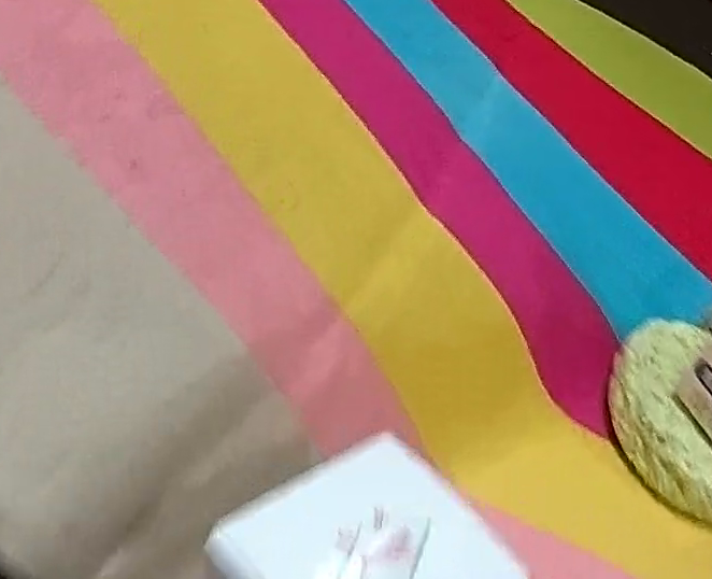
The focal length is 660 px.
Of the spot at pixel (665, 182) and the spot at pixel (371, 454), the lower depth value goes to the spot at pixel (371, 454).
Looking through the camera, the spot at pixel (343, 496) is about 4 inches away.
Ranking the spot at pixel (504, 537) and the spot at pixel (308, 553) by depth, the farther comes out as the spot at pixel (504, 537).
